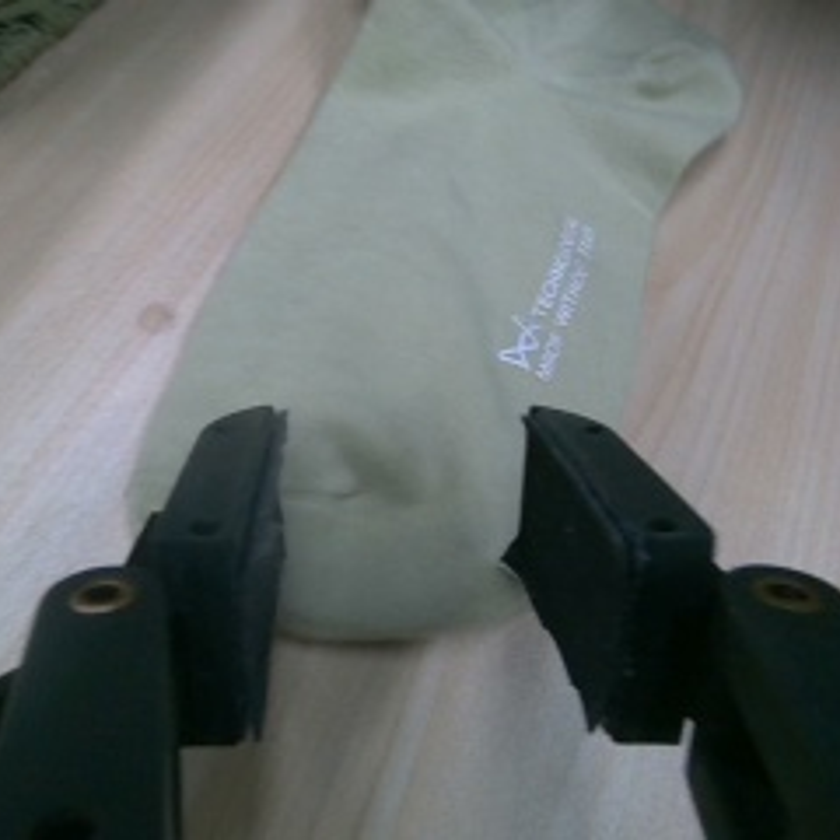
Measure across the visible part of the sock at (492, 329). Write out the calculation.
Actual size ≈ 7.5 cm
Edge pixels: (264, 210), (621, 396)
Apparent size = √((621 − 264)² + (396 − 210)²) = 403 px
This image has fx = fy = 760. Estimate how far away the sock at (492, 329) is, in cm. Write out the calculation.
Distance = focal length × actual size ÷ apparent size = 760 × 7.5 ÷ 403 = 14.1 cm
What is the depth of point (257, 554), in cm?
7.9
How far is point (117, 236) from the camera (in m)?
0.14
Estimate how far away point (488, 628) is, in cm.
11.7
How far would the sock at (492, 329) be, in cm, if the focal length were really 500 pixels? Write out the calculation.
Distance = focal length × actual size ÷ apparent size = 500 × 7.5 ÷ 403 = 9.3 cm
